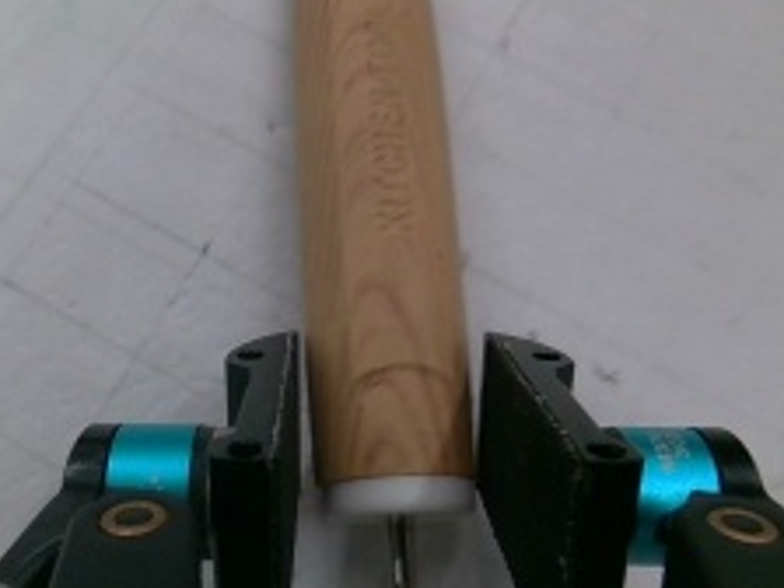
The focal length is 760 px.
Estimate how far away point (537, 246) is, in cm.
12.4
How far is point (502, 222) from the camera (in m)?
0.12
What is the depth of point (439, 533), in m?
0.11
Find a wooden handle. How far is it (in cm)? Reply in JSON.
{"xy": [383, 271], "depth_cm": 8.9}
